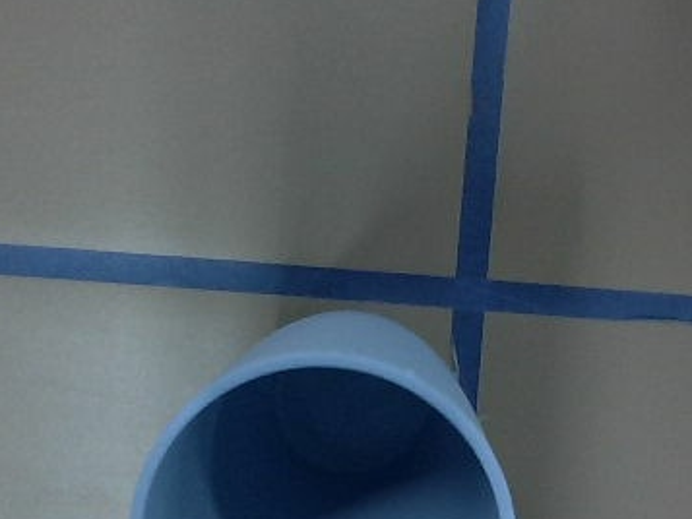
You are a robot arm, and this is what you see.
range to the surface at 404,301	28.2 cm
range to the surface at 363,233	28.0 cm
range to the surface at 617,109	27.1 cm
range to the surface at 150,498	18.8 cm
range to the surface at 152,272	28.6 cm
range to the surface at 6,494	29.8 cm
